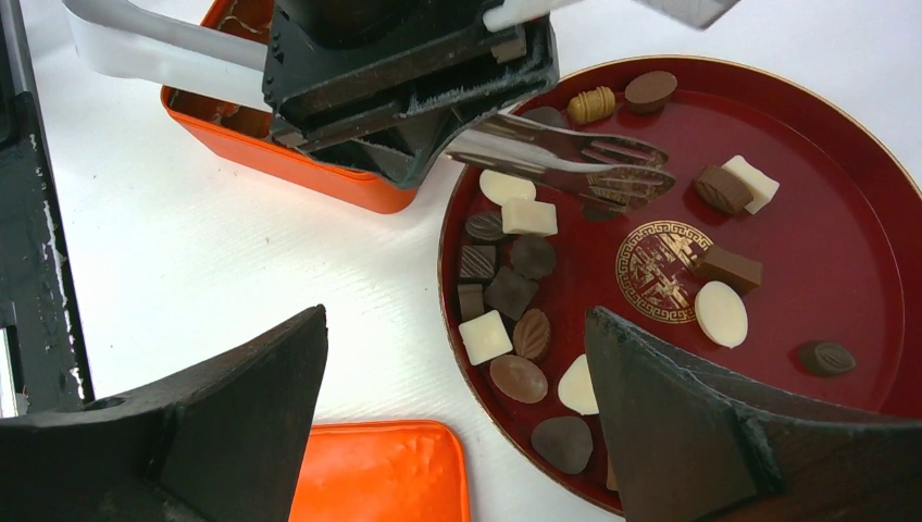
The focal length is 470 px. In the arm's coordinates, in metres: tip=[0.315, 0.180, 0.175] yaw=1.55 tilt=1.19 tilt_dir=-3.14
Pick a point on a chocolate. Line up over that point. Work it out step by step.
Chocolate: pixel (487, 336)
Going straight down, the gripper lands at: (474, 360)
Error right in the image ≈ 0.009 m
Error up in the image ≈ 0.014 m
Image right, in the arm's axes = (cos(yaw), sin(yaw)) = (cos(1.55), sin(1.55)) = (0.021, 1.000)
Image up, in the arm's axes = (-sin(yaw), cos(yaw)) = (-1.000, 0.021)
Move = error right × image right + error up × image up = 0.009 × (0.021, 1.000) + 0.014 × (-1.000, 0.021) = (-0.014, 0.009) m
Goal = tip + move = (0.315, 0.180) + (-0.014, 0.009) = (0.301, 0.189) m
Length of the move = √((-0.014)² + 0.009²) = 0.017 m
Lined up before the move (within 0.02 m)? 0.017 < 0.02, so yes
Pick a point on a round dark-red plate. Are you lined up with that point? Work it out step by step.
Round dark-red plate: pixel (848, 250)
Going straight down, the gripper lands at: (474, 360)
Error right in the image ≈ 0.244 m
Error up in the image ≈ 0.067 m
Image right, in the arm's axes = (cos(yaw), sin(yaw)) = (cos(1.55), sin(1.55)) = (0.021, 1.000)
Image up, in the arm's axes = (-sin(yaw), cos(yaw)) = (-1.000, 0.021)
Move = error right × image right + error up × image up = 0.244 × (0.021, 1.000) + 0.067 × (-1.000, 0.021) = (-0.062, 0.245) m
Goal = tip + move = (0.315, 0.180) + (-0.062, 0.245) = (0.253, 0.425) m
Length of the move = √((-0.062)² + 0.245²) = 0.253 m
Lined up (within 0.02 m)? 0.253 ≥ 0.02, so no
